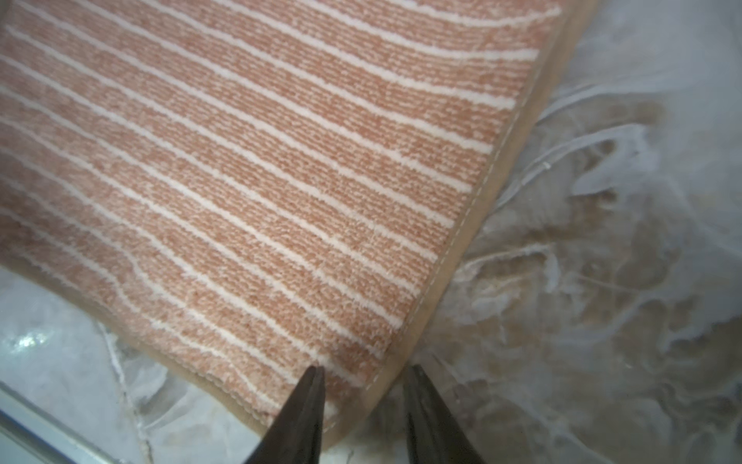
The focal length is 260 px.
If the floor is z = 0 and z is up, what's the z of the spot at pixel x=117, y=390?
0 mm
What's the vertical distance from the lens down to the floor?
104 mm
